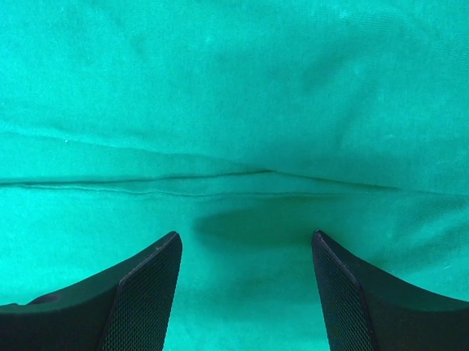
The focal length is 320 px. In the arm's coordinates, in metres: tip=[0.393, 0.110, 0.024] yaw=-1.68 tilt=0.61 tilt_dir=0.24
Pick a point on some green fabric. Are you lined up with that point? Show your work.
Green fabric: pixel (243, 126)
Going straight down, the gripper lands at: (249, 231)
Gap right in the image: about -0.001 m
Gap up in the image: about 0.050 m
Image right, in the arm's axes = (cos(yaw), sin(yaw)) = (cos(-1.68), sin(-1.68)) = (-0.109, -0.994)
Image up, in the arm's axes = (-sin(yaw), cos(yaw)) = (0.994, -0.109)
Move = gap right * image right + gap up * image up = -0.001 * (-0.109, -0.994) + 0.050 * (0.994, -0.109) = (0.050, -0.004) m
Target = tip + move = (0.393, 0.110) + (0.050, -0.004) = (0.443, 0.106) m
Distance to move = sqrt(0.050^2 + (-0.004)^2) = 0.050 m
Lined up (within 0.02 m)? 0.050 >= 0.02, so no
